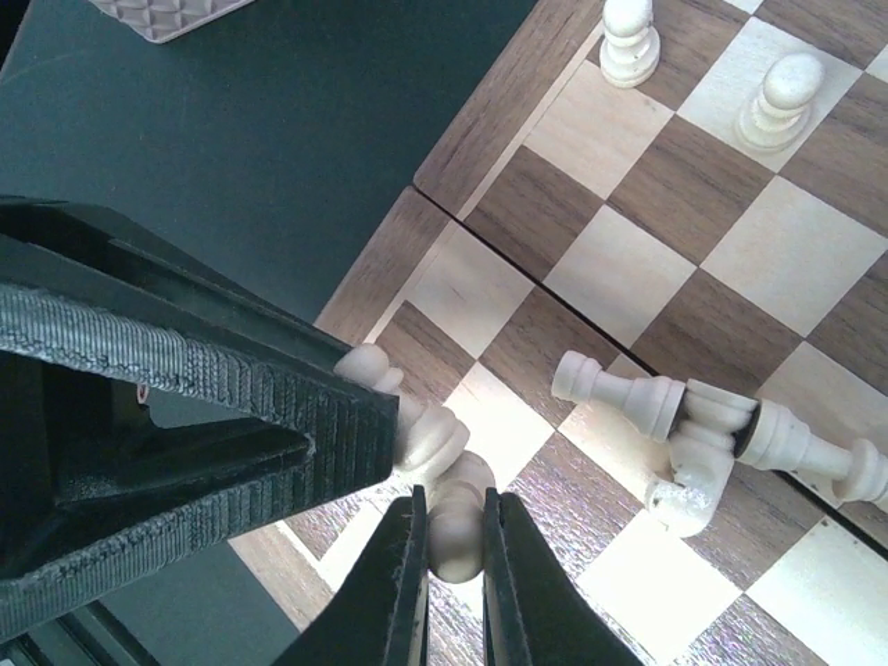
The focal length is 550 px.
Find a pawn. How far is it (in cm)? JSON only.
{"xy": [774, 117], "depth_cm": 12.4}
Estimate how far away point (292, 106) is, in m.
0.223
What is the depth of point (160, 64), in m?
0.253
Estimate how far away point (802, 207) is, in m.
0.135
